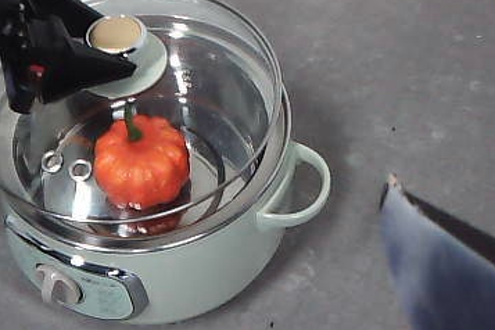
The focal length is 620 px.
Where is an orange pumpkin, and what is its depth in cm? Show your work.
Location: (140, 160)
Endpoints: (94, 158), (190, 167)
Size in pixels = √((190 − 94)² + (167 − 158)²) = 96 px
Real size ≈ 8.0 cm
Distance = focal length × real size ÷ size in pixels = 620 × 8.0 ÷ 96 = 51.7 cm
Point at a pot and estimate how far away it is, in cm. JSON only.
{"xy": [182, 282], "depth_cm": 44.7}
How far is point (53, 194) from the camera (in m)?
0.556
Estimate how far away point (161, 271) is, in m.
0.432
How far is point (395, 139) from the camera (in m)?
0.626
